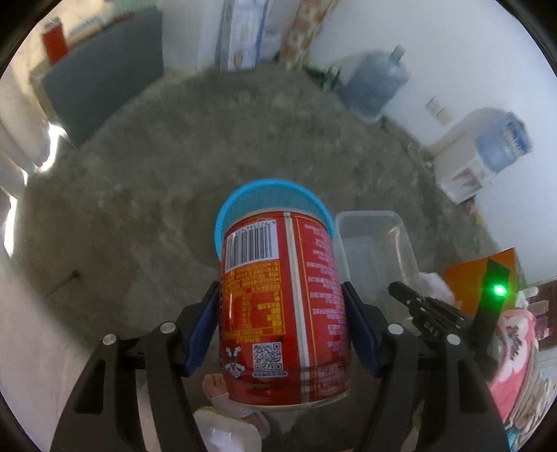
Point (149, 98) — depth? about 26.0 inches
What distance is point (451, 209) from the camera at? about 39.4 inches
Please estimate how far point (209, 203) lies from point (451, 209). about 52.6 inches
Depth to point (380, 141), please. about 37.4 inches
Find the distance between point (365, 200) and the camera. about 30.5 inches
